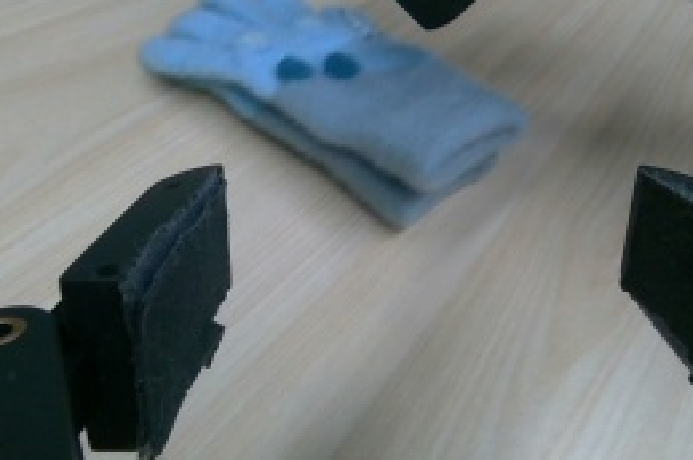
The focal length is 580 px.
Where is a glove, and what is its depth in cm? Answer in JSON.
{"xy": [346, 92], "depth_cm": 20.0}
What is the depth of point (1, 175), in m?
0.17
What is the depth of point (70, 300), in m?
0.06
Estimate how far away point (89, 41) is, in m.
0.22
